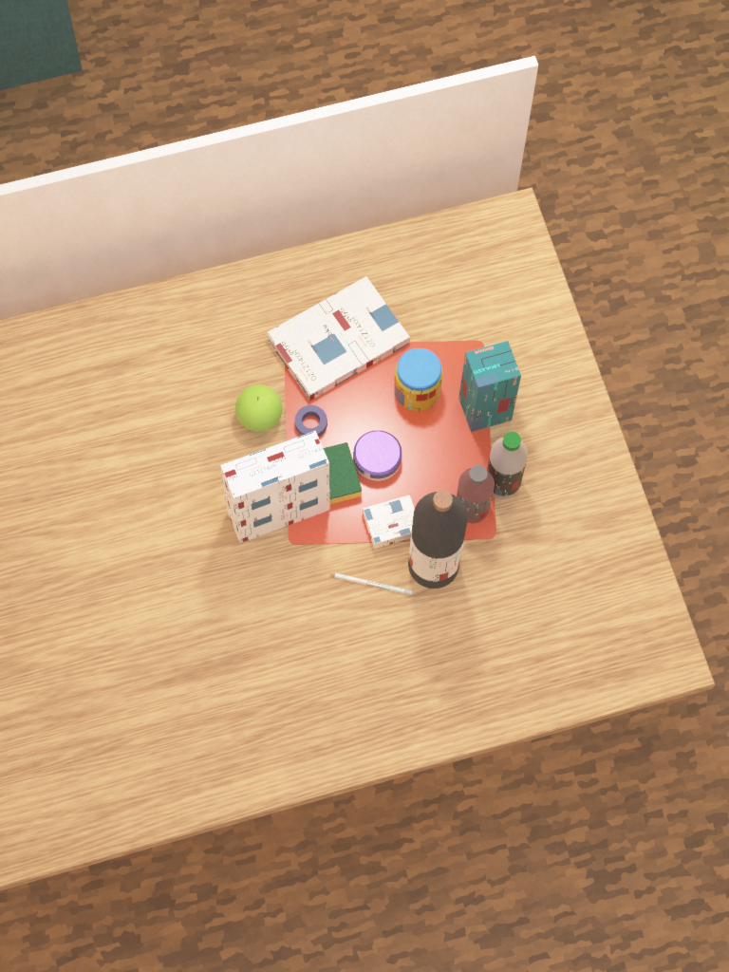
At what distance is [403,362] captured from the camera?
3325 mm

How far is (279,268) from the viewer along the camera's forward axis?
11.484 feet

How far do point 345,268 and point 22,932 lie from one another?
57.94 inches

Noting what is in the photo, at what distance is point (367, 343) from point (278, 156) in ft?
1.197

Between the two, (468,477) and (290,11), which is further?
(290,11)

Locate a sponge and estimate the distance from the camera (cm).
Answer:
(342, 474), 331.8 cm

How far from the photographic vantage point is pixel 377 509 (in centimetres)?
329.8

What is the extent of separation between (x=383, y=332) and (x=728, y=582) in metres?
1.113

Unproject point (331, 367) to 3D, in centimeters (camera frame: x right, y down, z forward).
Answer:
(-5.8, -21.0, 339.7)

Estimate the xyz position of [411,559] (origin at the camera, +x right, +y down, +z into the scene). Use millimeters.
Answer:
(79, 124, 3219)

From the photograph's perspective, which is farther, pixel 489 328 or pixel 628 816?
pixel 628 816

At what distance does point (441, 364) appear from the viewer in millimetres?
3430

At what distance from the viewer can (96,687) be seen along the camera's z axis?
3205mm

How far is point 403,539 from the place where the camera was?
330.1 cm

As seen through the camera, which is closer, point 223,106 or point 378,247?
point 378,247

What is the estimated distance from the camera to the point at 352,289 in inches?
135.98

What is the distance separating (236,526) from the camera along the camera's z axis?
3.237m

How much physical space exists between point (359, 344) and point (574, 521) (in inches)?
19.59
